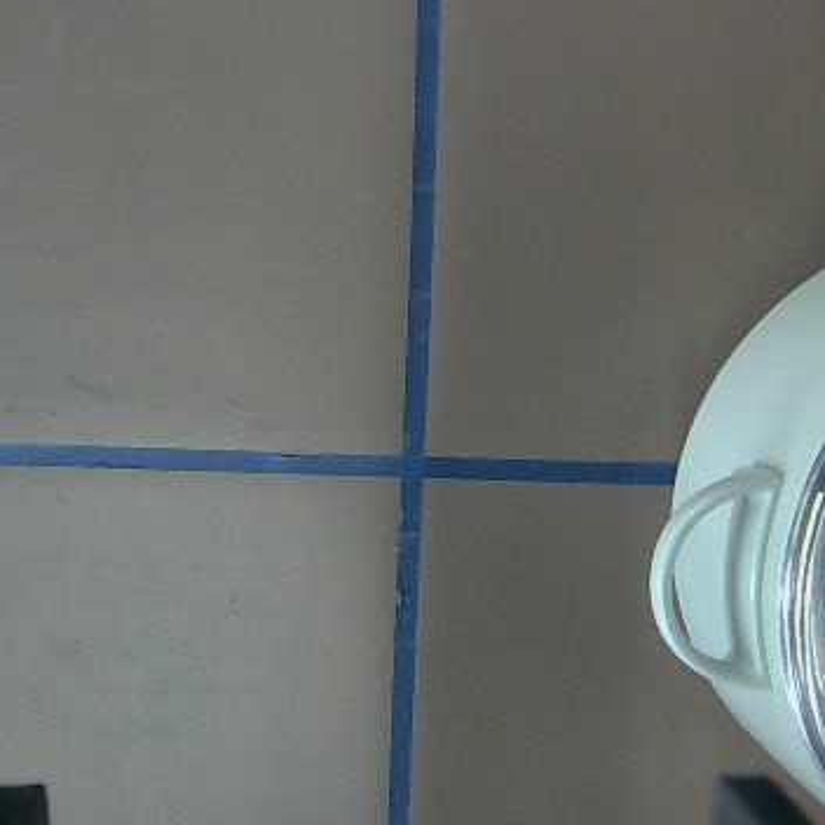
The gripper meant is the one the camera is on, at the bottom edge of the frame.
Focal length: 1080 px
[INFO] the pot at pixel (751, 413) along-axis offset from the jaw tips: 23.2 centimetres
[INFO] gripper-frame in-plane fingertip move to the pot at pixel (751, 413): Right by 15.3 centimetres, then up by 3.4 centimetres
